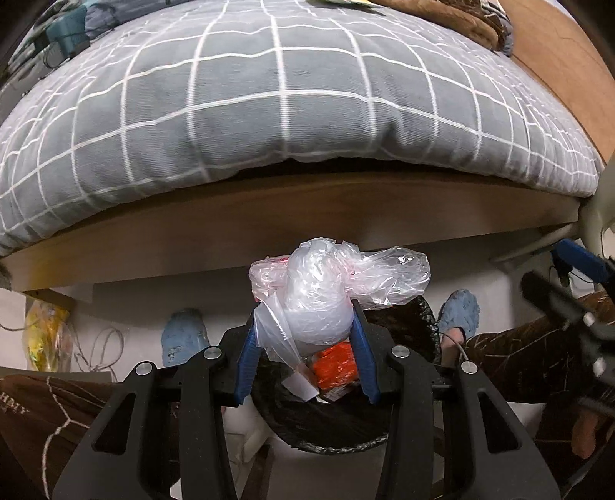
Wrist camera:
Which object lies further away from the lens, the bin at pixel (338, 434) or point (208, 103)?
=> the bin at pixel (338, 434)
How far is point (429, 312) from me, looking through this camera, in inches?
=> ~12.1 inches
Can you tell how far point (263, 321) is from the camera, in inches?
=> ~3.6 inches
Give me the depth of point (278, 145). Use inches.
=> ~4.3 inches
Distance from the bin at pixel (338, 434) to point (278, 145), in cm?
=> ~35.6 centimetres
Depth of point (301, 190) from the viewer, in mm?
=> ~180 millimetres
